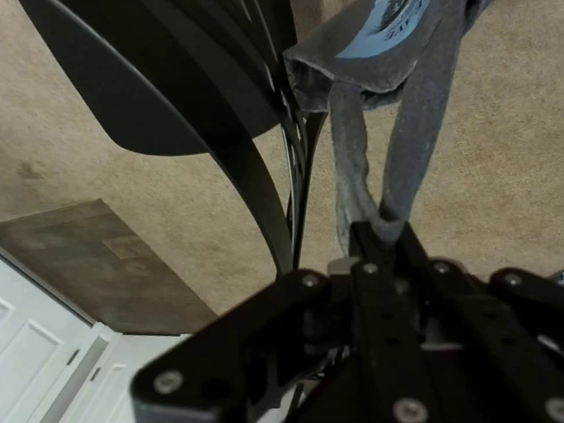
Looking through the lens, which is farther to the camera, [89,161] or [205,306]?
[205,306]

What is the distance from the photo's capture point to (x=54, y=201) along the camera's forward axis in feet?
7.02

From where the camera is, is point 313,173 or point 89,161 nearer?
point 313,173

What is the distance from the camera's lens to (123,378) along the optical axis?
9.730ft

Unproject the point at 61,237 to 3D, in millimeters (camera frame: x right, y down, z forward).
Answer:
(-1192, 139, 2412)

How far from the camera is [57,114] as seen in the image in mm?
1645

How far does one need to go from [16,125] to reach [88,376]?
203.0 centimetres

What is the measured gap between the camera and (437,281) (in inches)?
4.66

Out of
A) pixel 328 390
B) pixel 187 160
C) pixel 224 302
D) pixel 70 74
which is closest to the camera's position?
pixel 328 390

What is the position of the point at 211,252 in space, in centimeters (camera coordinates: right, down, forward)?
(-32.2, 18.9, 201.3)

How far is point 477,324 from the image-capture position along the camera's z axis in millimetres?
92

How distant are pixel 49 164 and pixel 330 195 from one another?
4.112 feet

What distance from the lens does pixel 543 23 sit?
889mm

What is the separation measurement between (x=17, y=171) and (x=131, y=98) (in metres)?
1.56

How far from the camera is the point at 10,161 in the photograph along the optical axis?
6.565ft

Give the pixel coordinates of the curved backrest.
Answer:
[210, 117]

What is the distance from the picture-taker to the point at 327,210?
5.020 ft

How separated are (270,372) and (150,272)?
2.40 m

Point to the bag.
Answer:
(385, 73)
